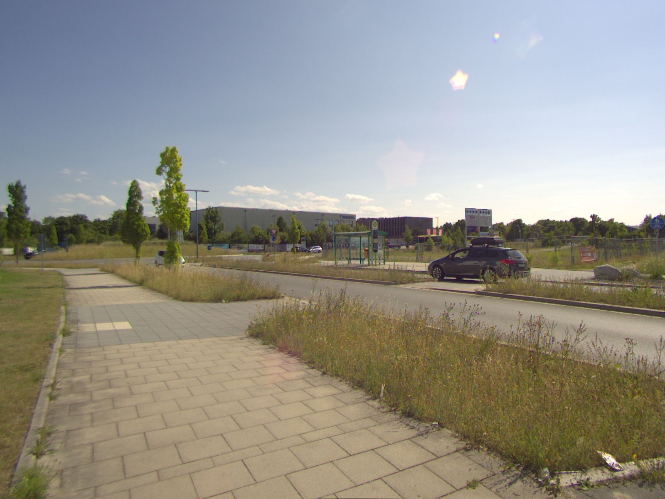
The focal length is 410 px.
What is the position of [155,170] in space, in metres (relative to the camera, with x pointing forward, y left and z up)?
(19.35, 8.05, 3.48)

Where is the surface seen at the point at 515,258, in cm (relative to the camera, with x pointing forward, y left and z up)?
(1537, -707, -33)

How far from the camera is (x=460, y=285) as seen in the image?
1333 centimetres

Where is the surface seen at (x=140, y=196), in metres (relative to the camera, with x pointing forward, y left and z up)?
(29.05, 13.10, 3.52)

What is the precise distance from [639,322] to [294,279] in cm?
1342

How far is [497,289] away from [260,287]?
24.0 ft

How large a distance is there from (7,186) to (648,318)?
160ft

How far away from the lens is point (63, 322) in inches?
309

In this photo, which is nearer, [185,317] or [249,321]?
[249,321]

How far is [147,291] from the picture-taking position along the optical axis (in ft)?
47.7

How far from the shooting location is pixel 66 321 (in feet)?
28.0

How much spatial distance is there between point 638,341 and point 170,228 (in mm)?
18079

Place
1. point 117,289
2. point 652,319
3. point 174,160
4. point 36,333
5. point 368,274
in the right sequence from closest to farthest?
point 36,333 < point 652,319 < point 117,289 < point 368,274 < point 174,160

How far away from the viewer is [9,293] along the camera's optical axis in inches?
510

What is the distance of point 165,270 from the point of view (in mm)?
19263

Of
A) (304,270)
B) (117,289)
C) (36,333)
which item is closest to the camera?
(36,333)

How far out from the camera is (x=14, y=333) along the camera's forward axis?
23.0 ft

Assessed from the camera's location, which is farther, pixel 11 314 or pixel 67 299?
pixel 67 299

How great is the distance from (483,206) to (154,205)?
16.9m

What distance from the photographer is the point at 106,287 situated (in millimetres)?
16026

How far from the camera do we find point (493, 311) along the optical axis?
906 cm

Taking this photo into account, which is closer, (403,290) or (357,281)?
(403,290)

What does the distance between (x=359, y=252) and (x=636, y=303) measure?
25.5 m
